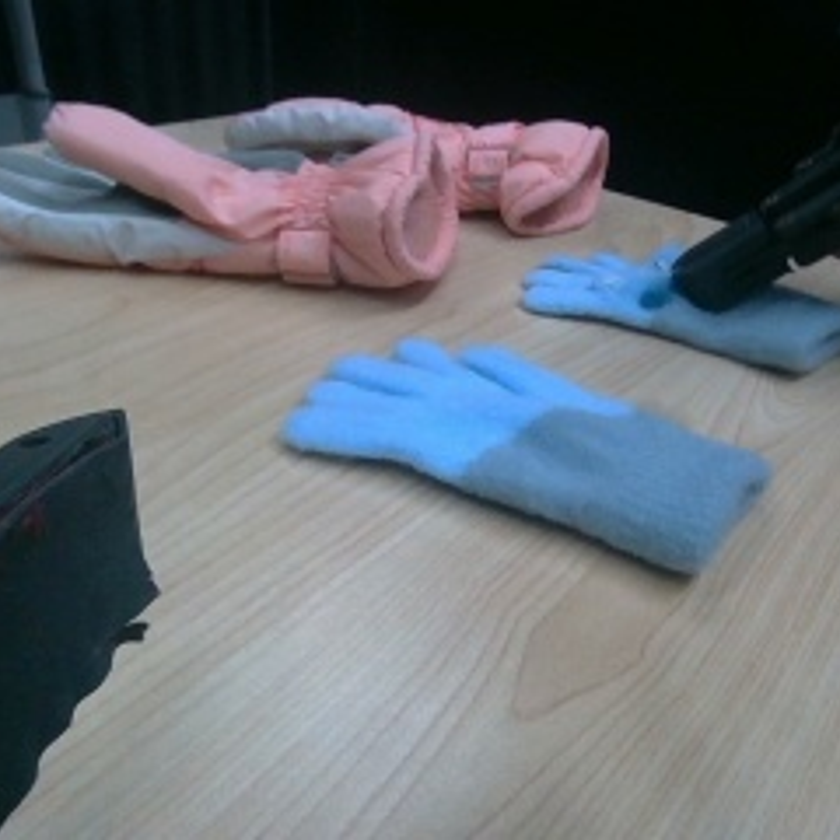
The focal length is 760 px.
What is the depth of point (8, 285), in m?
0.31
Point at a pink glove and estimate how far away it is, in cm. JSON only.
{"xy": [526, 166], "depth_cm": 39.1}
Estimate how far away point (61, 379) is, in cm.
24.9
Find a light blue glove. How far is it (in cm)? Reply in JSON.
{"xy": [474, 418], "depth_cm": 22.6}
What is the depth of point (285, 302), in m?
0.31
